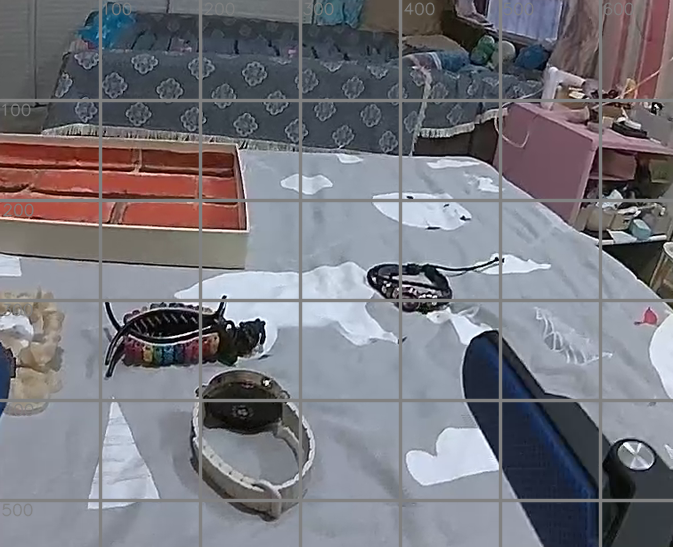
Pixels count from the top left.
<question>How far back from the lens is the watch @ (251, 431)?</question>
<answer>29.6 cm.</answer>
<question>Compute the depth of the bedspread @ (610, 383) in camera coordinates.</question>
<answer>36.7 cm.</answer>
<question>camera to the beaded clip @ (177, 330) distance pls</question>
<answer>33.7 cm.</answer>
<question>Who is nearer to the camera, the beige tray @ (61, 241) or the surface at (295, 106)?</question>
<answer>The beige tray @ (61, 241).</answer>
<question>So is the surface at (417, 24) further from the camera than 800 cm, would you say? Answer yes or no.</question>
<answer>No.</answer>
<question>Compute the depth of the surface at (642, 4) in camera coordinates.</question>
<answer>212.9 cm.</answer>
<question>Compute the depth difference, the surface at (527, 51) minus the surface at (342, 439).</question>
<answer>257.4 cm.</answer>
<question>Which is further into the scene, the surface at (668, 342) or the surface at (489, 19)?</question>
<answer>The surface at (489, 19).</answer>
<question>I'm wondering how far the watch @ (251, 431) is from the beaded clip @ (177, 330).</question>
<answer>8.5 cm.</answer>
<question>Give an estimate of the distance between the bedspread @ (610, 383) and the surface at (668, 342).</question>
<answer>9.8 cm.</answer>
